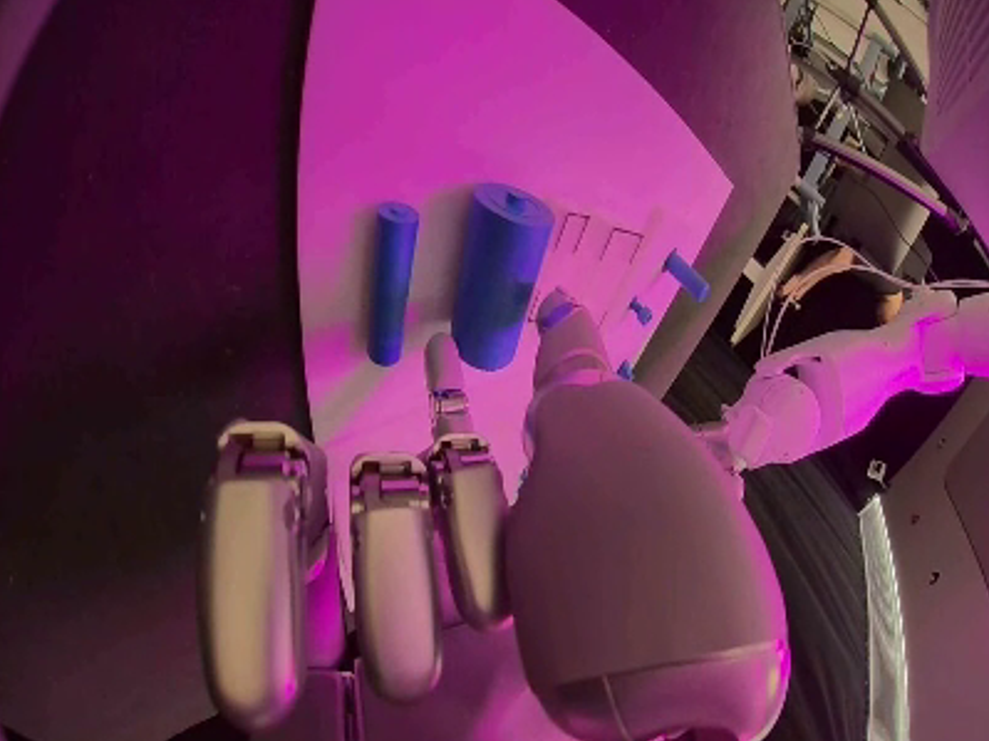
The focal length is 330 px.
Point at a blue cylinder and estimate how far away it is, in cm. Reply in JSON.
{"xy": [509, 229], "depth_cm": 10.8}
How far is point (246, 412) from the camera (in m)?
0.108
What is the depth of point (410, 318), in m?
0.140
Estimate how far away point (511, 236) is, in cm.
10.9
